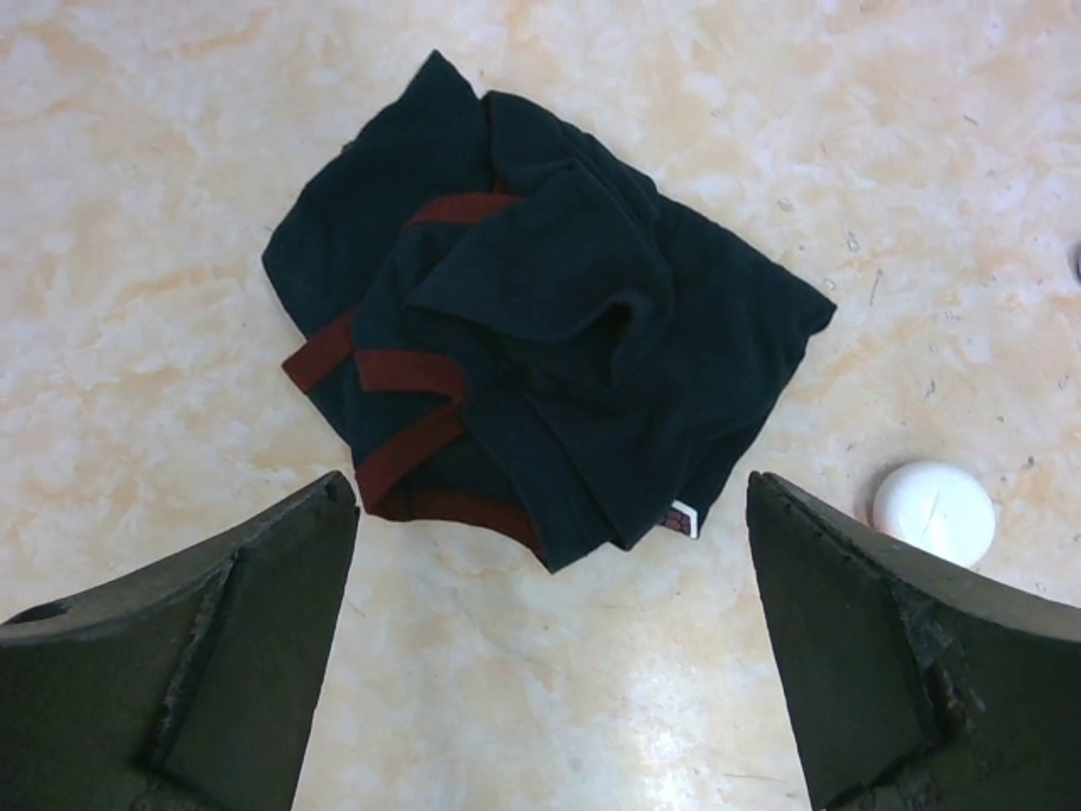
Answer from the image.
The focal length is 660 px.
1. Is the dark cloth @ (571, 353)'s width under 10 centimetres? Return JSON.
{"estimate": false}
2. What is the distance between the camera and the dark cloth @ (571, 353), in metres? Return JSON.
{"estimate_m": 0.276}
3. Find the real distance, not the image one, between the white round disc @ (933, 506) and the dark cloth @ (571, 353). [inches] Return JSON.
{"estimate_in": 6.7}
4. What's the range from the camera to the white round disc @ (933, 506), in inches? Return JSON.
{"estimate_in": 11.1}
